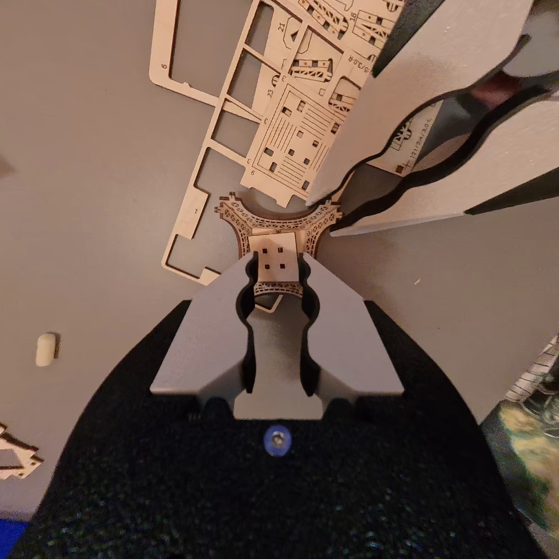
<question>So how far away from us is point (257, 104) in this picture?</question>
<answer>138 millimeters</answer>
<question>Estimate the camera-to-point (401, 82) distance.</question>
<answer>83 millimeters</answer>
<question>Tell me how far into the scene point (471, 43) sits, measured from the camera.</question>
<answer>71 millimeters</answer>
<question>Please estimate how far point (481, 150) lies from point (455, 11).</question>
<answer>42 millimeters</answer>
